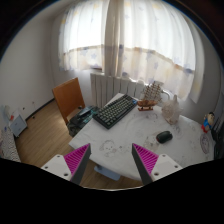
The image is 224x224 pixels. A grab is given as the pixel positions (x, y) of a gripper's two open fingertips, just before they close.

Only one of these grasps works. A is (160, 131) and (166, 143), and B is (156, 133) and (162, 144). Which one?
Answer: A

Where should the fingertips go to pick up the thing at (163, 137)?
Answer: [[160, 132], [167, 142]]

